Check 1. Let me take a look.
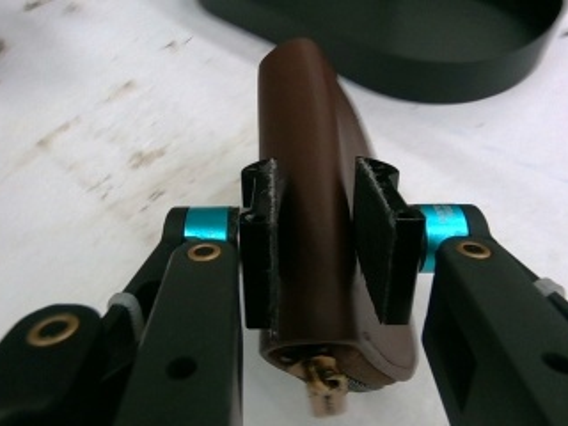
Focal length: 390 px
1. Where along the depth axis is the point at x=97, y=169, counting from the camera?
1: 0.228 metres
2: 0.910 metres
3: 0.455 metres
1: 0.228 metres
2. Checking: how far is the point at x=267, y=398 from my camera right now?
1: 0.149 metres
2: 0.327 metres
1: 0.149 metres
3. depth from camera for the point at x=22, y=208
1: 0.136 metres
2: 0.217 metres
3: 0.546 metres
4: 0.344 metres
2: 0.217 metres
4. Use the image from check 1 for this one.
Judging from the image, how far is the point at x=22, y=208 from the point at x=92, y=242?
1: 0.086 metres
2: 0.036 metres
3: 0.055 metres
3: 0.055 metres
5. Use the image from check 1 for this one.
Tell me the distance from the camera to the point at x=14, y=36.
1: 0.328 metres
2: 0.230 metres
1: 0.328 metres
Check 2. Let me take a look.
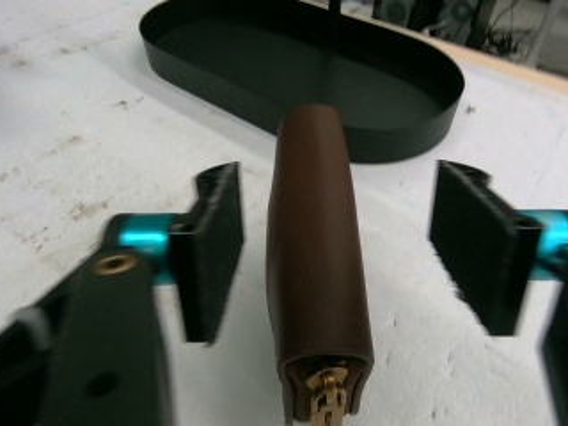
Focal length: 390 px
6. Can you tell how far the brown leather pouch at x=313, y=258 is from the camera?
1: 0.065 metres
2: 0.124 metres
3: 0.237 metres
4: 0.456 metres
2: 0.124 metres
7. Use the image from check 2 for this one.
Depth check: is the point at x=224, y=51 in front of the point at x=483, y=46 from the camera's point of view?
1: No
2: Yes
2: Yes
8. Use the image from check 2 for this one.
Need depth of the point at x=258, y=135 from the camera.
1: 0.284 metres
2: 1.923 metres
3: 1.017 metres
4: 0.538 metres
1: 0.284 metres
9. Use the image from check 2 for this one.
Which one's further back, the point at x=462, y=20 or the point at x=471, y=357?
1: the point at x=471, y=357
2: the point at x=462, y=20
2: the point at x=462, y=20
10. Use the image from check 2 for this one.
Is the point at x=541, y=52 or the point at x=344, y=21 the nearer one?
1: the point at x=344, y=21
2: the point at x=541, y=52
1: the point at x=344, y=21
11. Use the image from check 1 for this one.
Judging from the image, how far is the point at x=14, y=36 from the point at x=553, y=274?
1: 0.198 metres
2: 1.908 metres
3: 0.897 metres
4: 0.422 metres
4: 0.422 metres
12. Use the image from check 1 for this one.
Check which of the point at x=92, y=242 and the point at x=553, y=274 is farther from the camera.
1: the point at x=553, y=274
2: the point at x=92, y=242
2: the point at x=92, y=242
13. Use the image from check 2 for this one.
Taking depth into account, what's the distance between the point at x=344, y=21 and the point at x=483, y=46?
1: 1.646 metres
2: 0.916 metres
1: 1.646 metres
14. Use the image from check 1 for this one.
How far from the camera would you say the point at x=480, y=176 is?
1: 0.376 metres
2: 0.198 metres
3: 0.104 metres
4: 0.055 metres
2: 0.198 metres
